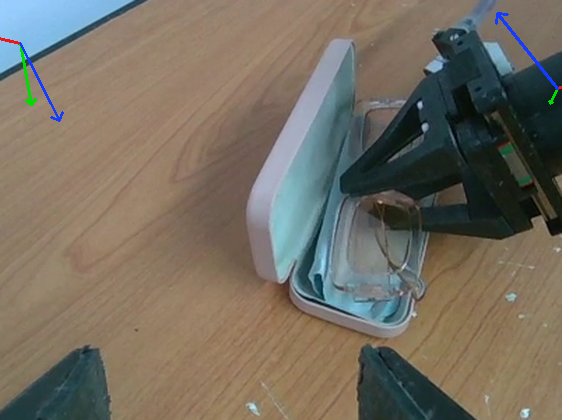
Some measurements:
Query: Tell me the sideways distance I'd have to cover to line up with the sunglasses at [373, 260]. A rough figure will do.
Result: 3 inches to the right
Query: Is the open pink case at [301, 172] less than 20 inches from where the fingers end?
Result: yes
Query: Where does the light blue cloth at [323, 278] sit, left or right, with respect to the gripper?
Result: right
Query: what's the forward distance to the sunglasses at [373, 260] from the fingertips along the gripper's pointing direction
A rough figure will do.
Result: about 7 inches
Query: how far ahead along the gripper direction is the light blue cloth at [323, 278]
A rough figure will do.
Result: about 7 inches
